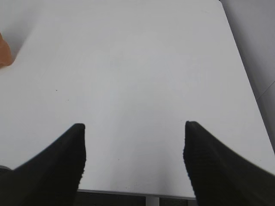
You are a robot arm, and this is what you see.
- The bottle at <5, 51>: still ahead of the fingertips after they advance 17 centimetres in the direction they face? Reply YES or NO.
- YES
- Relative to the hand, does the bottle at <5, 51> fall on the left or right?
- left
